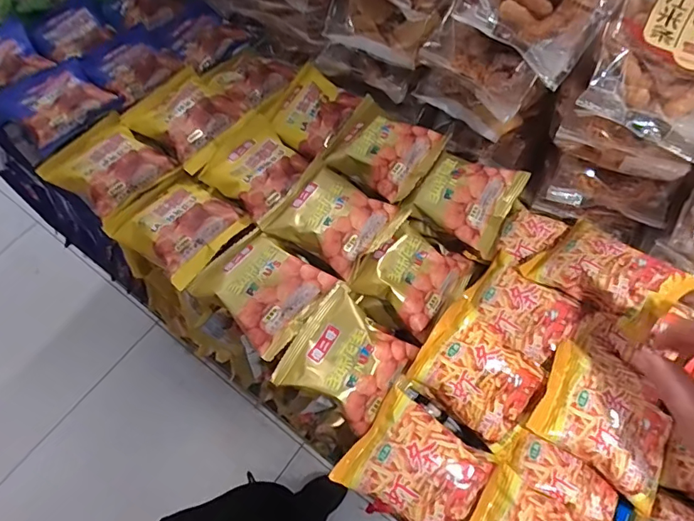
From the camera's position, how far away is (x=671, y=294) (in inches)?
13.20

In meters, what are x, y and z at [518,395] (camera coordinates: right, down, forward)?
(0.121, 0.095, 0.336)

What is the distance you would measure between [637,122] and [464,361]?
0.193 m

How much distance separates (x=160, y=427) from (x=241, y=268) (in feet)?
4.148

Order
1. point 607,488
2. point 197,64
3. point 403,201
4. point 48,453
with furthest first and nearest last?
point 48,453, point 197,64, point 403,201, point 607,488

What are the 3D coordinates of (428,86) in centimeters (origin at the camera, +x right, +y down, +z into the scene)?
(7.3, -15.5, 42.4)

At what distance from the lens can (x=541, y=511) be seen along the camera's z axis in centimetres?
29.4

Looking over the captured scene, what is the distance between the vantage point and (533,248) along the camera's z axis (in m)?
0.398

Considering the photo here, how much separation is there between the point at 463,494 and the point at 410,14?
34.1cm

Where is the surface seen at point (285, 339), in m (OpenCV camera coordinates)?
(-0.045, 0.058, 0.350)

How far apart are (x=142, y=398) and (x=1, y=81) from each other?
1156 millimetres

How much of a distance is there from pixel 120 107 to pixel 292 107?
0.510 feet

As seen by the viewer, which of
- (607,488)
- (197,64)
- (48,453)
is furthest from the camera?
(48,453)

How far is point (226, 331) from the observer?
0.403 metres

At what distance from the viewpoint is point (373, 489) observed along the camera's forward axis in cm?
31.2

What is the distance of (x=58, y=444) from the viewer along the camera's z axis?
52.07 inches

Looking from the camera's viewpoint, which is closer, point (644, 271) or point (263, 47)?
point (644, 271)

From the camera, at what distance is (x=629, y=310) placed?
325 mm

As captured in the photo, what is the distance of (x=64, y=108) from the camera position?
41.2 cm

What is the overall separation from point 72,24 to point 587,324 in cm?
55.9

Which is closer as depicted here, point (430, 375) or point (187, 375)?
point (430, 375)

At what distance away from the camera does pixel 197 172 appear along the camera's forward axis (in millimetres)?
413

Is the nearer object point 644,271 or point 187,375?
point 644,271
